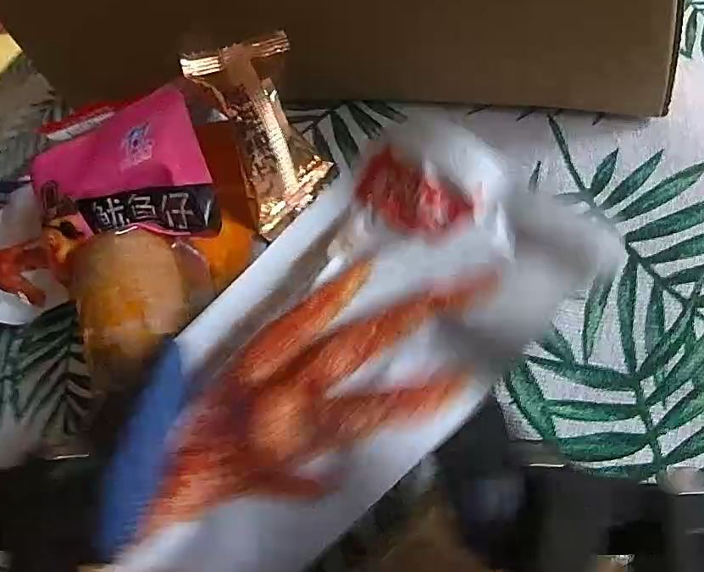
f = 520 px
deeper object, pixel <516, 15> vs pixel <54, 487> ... pixel <516, 15>
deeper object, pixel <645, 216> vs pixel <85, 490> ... pixel <645, 216>
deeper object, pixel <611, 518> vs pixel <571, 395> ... pixel <571, 395>
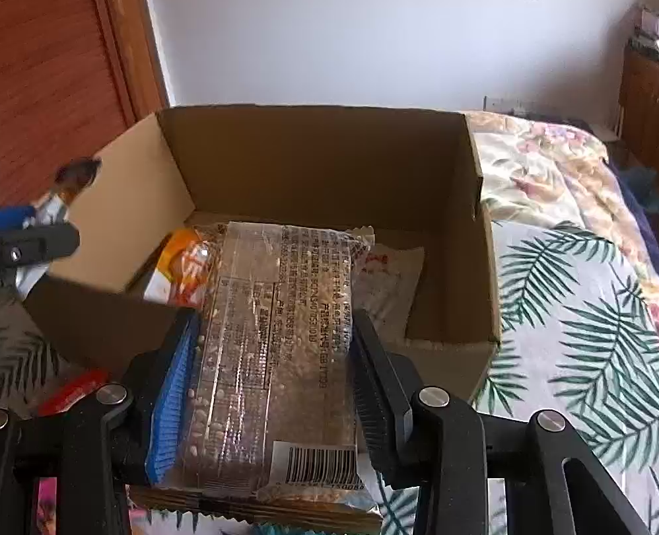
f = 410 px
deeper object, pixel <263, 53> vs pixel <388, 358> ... pixel <263, 53>
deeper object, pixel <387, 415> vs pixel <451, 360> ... pixel <451, 360>
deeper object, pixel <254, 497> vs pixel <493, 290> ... pixel <493, 290>
